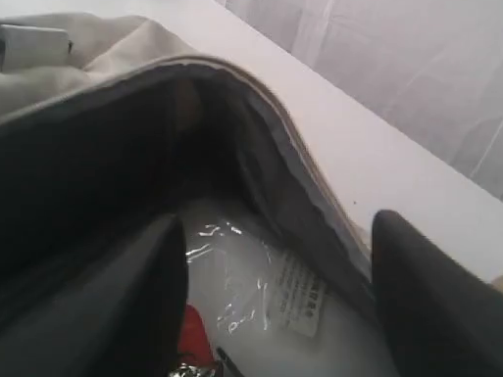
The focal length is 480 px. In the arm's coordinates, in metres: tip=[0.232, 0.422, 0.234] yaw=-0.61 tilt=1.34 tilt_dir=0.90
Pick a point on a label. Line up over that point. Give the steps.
Label: pixel (297, 293)
Going straight down, the gripper lands: below the picture
Offset right in the picture ≈ 0.060 m
Offset up in the picture ≈ 0.110 m
Picture right, in the arm's axes = (cos(yaw), sin(yaw)) = (cos(-0.61), sin(-0.61)) = (0.820, -0.573)
Picture up, in the arm's axes = (-sin(yaw), cos(yaw)) = (0.573, 0.820)
Move = offset right * picture right + offset up * picture up = 0.060 * (0.820, -0.573) + 0.110 * (0.573, 0.820) = (0.112, 0.056) m
New position = tip + move = (0.232, 0.422) + (0.112, 0.056) = (0.344, 0.478) m
Length of the move = sqrt(0.112^2 + 0.056^2) = 0.125 m
Already lined up (within 0.02 m)? 0.125 >= 0.02, so no
